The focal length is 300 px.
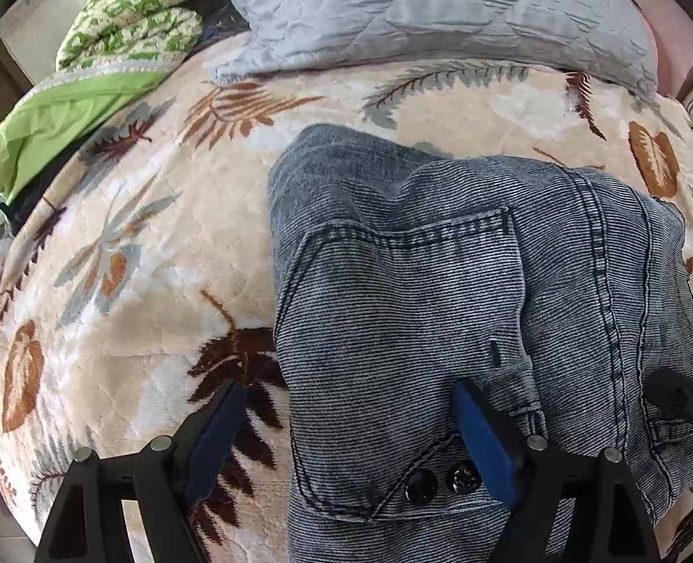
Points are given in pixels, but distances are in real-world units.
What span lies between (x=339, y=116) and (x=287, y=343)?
20.1 cm

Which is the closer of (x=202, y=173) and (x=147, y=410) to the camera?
(x=147, y=410)

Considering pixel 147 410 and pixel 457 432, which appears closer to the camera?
pixel 457 432

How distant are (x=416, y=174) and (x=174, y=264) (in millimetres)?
157

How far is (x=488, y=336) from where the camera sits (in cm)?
10.2

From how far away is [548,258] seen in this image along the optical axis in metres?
0.101

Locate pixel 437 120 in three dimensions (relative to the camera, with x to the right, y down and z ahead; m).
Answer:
(0.073, -0.132, 0.210)

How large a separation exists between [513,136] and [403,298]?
195mm

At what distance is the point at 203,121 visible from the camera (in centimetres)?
24.4

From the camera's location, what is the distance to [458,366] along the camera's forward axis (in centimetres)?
10.2

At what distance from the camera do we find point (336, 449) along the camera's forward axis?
0.279ft

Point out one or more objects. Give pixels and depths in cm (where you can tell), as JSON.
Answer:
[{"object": "pants", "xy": [418, 307], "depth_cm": 10.7}, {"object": "leaf-patterned blanket", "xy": [116, 307], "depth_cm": 15.4}, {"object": "green patterned cloth", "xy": [116, 30]}, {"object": "pale grey quilted pillow", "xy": [442, 11]}]

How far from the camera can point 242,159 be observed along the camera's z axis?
0.692 feet

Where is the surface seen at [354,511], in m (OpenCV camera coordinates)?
(0.003, 0.075, 0.077)

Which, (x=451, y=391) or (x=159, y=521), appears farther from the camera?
(x=451, y=391)

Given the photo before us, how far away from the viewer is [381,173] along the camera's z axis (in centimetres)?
12.7

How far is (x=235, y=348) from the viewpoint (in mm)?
147

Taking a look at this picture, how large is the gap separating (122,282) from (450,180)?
216 mm
